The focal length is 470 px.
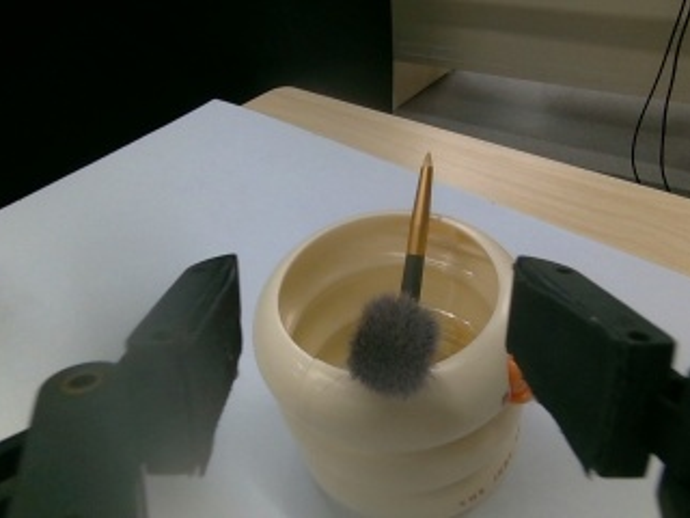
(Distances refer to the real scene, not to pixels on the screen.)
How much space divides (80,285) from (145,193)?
0.122 m

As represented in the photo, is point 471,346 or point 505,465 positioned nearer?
point 471,346

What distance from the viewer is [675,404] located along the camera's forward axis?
6.5cm

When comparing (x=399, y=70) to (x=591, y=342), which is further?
(x=399, y=70)

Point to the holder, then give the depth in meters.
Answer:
(384,430), 0.142 meters

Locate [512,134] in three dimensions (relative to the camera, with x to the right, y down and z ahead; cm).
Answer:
(57.4, -42.7, 162.2)

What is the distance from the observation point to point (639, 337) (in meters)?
0.068

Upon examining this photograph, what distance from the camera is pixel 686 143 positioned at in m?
1.430

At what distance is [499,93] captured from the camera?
72.64 inches

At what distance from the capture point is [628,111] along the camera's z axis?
1598 millimetres

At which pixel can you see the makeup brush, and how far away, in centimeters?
(402, 318), 11.7 centimeters

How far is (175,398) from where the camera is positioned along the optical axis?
67 mm

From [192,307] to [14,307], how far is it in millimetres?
350

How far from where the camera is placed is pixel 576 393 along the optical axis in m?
0.077

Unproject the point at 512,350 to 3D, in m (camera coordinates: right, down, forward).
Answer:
(0.035, 0.019, 0.099)

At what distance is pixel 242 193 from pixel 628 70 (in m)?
1.227

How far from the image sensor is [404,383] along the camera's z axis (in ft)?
0.386

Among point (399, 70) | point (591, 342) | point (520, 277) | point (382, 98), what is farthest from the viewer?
point (399, 70)
